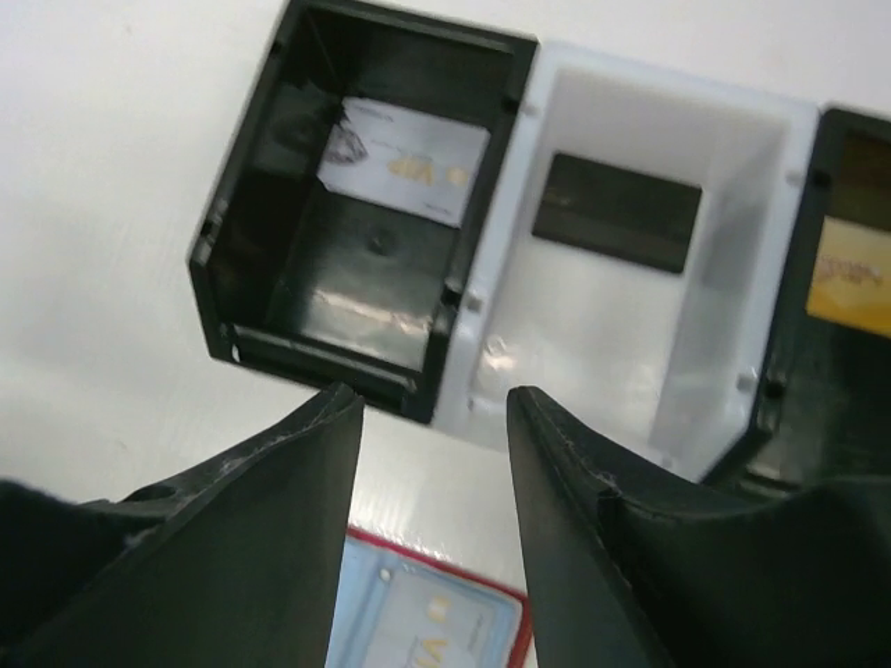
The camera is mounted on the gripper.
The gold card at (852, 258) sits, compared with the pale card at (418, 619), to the right in the photo.
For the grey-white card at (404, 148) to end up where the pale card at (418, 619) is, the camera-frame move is 1.0 centimeters right, 25.5 centimeters down and 3.5 centimeters back.
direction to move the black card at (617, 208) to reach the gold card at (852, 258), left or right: right
